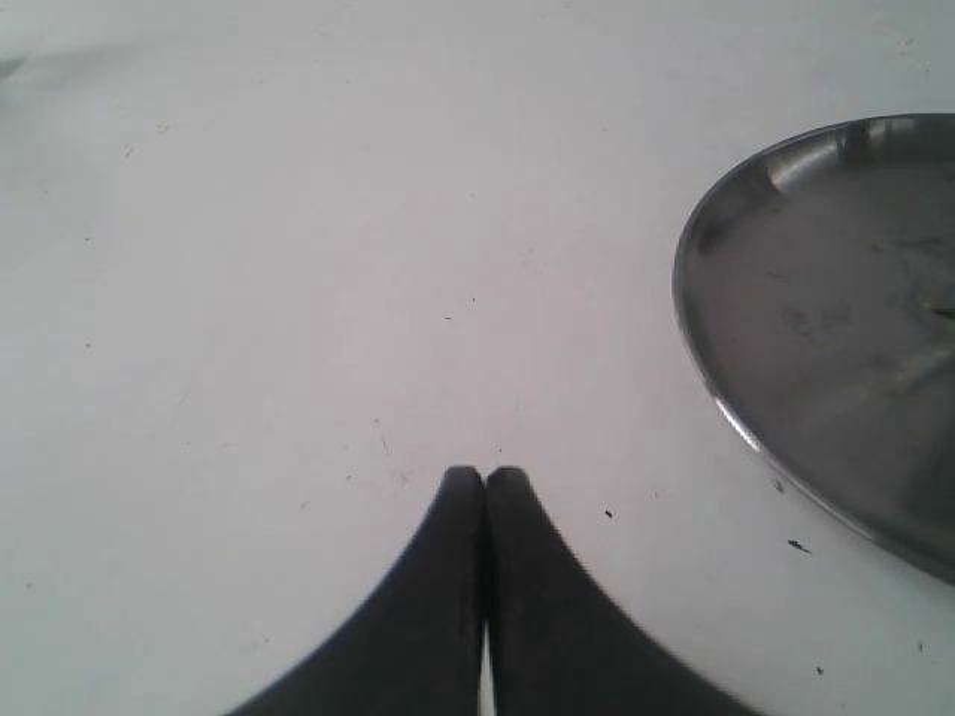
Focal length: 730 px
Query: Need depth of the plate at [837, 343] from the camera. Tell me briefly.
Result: Maybe 0.283 meters.
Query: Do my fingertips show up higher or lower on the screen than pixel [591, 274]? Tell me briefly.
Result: In the image, the fingertips appear lower than pixel [591, 274].
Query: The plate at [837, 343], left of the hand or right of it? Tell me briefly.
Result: From what I can see, right.
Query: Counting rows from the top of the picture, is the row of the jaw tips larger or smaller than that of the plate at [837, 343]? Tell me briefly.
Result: The row number is larger for the jaw tips.
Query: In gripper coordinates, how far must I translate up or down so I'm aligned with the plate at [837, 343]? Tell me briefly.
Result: You'd move 0.034 meters down.
